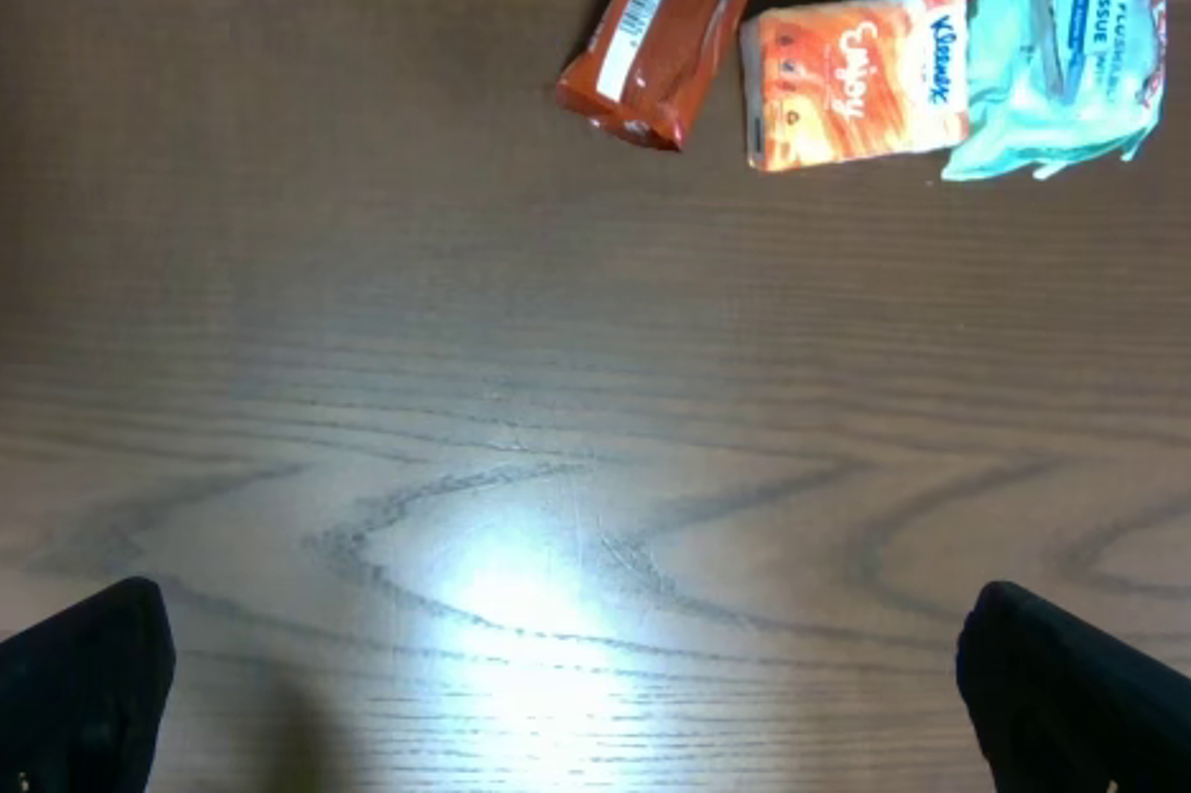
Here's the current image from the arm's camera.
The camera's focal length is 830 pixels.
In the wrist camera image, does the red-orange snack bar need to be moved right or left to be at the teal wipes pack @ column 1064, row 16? Right.
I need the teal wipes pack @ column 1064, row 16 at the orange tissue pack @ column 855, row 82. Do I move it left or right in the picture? Left.
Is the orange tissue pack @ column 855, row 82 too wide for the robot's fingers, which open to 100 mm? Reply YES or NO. NO.
